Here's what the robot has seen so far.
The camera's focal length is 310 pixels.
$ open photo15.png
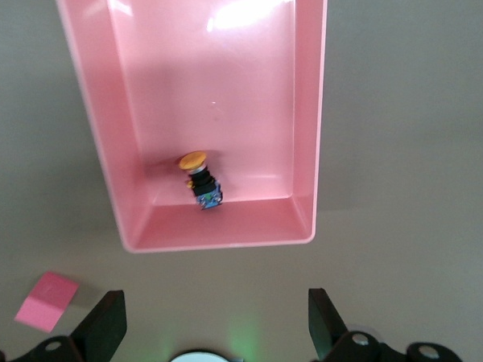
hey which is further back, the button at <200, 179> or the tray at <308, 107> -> button
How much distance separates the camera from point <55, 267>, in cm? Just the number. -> 53.3
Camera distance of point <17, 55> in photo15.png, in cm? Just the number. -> 38.6
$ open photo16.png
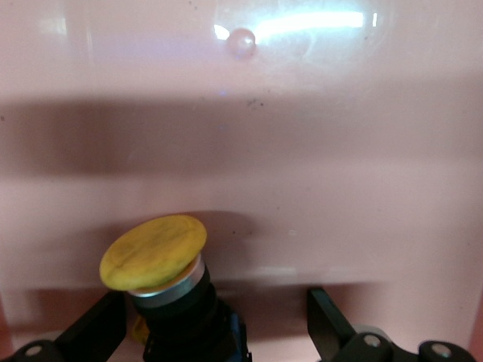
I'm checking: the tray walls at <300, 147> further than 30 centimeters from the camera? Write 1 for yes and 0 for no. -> 0
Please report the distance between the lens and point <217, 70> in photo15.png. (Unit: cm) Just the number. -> 39.8
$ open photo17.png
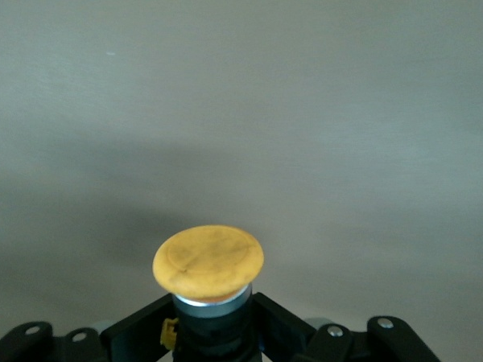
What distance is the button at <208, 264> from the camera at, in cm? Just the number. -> 11.3
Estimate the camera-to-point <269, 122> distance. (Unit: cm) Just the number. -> 29.0
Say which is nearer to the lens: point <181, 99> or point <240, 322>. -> point <240, 322>
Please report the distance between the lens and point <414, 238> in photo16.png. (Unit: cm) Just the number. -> 13.3
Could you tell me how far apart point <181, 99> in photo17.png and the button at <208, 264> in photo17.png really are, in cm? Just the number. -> 21.2
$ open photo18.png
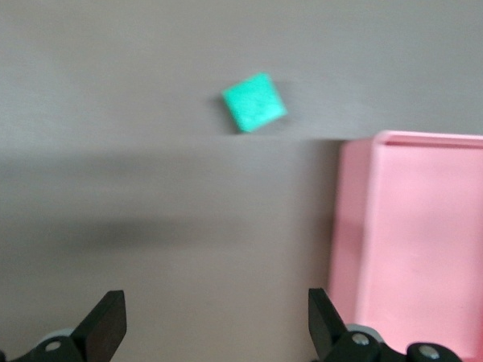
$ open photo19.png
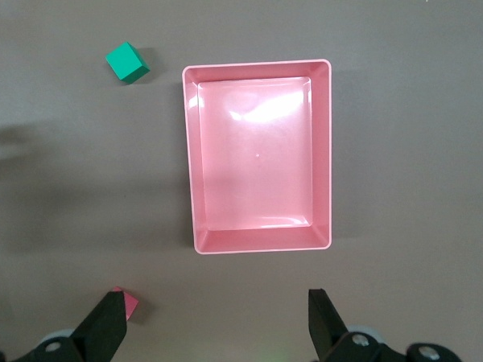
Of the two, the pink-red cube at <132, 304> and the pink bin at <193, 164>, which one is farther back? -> pink-red cube
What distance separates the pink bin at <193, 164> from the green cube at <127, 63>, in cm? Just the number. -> 21.6
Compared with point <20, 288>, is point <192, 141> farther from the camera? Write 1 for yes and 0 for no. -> 0
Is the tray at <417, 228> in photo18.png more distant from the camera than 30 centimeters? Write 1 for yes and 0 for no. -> 1
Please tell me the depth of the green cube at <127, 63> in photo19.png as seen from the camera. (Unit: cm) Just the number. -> 54.9
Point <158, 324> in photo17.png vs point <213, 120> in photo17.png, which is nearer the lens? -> point <158, 324> in photo17.png
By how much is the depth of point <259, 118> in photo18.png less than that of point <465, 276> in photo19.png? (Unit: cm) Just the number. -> 33.1
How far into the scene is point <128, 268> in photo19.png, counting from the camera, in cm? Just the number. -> 66.6
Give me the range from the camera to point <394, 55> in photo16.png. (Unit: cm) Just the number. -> 11.2
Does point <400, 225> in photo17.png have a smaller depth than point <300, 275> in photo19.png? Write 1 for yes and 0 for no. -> 1
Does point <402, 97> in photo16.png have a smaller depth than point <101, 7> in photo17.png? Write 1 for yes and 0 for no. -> 1
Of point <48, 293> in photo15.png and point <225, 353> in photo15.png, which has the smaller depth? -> point <48, 293> in photo15.png
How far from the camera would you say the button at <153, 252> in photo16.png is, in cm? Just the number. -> 11.2
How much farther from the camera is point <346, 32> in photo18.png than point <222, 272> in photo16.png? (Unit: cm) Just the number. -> 24.2
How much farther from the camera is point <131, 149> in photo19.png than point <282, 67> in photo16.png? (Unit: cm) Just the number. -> 51.1
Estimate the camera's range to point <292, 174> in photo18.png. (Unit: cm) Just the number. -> 39.4
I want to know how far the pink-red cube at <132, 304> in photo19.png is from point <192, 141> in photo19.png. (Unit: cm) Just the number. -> 38.3
